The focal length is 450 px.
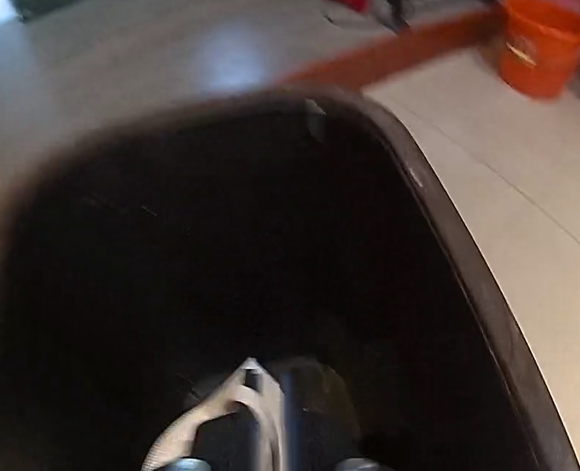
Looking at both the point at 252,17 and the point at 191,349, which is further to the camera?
the point at 252,17

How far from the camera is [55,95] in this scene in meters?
1.14

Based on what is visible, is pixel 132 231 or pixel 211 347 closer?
pixel 132 231

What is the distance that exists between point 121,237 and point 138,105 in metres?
0.89

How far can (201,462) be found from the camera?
7.8cm

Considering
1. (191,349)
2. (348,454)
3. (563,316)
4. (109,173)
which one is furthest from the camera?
(563,316)

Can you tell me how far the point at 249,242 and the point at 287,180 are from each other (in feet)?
0.18

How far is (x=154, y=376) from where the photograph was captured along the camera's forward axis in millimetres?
344

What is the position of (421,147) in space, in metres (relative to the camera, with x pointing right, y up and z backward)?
(0.320, 0.218, -1.054)

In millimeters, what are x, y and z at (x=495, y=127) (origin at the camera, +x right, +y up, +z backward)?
(546, 296, -1091)

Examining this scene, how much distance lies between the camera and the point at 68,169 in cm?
22.2

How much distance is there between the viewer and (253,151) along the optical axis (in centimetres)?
24.2

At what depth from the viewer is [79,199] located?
0.23 metres

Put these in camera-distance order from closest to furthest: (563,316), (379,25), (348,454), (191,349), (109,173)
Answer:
(348,454) < (109,173) < (191,349) < (563,316) < (379,25)

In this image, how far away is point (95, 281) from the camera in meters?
0.27

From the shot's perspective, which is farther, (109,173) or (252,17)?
(252,17)

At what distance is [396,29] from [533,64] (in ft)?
1.34

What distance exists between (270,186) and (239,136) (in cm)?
3.6

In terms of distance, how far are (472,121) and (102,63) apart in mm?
1076

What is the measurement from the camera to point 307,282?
1.005ft

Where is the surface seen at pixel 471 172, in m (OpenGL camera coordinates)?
(0.424, 0.154, -0.992)

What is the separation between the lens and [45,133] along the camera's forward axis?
3.362 ft

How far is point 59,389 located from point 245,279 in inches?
5.76
